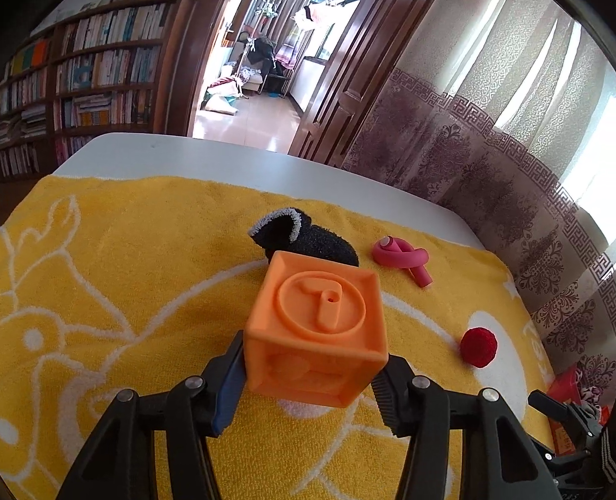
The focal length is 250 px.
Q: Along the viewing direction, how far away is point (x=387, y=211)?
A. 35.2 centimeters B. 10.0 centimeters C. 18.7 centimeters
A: A.
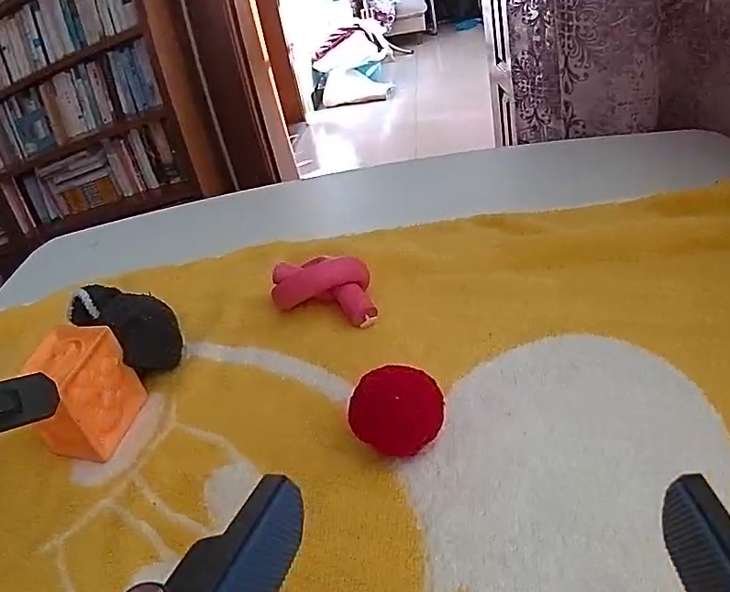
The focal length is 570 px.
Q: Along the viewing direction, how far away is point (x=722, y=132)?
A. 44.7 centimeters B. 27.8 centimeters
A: A.
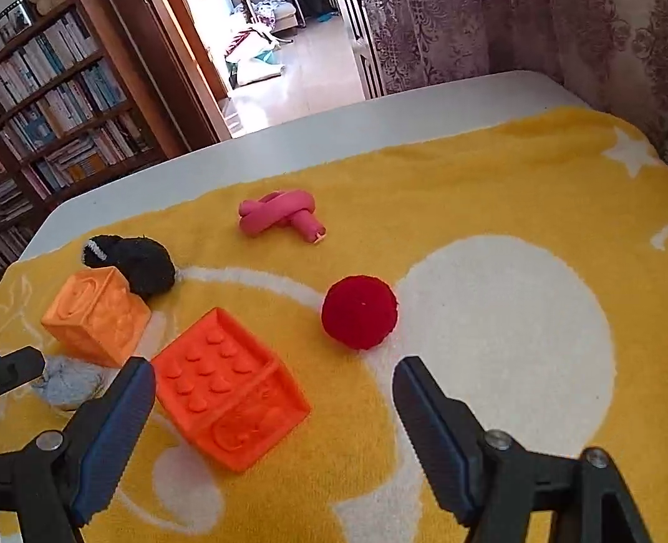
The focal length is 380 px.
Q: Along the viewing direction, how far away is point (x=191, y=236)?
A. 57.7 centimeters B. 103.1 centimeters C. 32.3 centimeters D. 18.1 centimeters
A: C.
